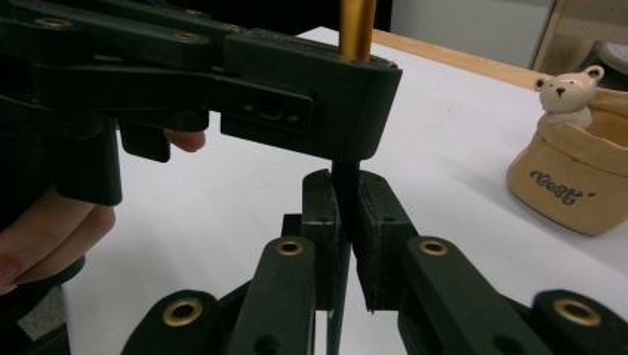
Q1. What is the distance between the camera and the brush at column 356, row 28? No need to be exact.
A1. 3in

Q2. Kindly provide the distance between pixel column 542, row 19 and the brush at column 356, row 28. No need to be exact.
A2. 60in

Q3. Pixel column 348, row 76 nearer to the lens than pixel column 298, row 160? Answer yes or no.
A3. Yes

Q4. Please tell me the depth of pixel column 590, row 256 as seen from the camera. No need to be exact.
A4. 9in

Q5. Would you say pixel column 135, row 160 sits under 21in away from the camera? Answer yes or no.
A5. Yes

Q6. Guess how far pixel column 542, row 19 is from the lens. No need to be exact.
A6. 47in

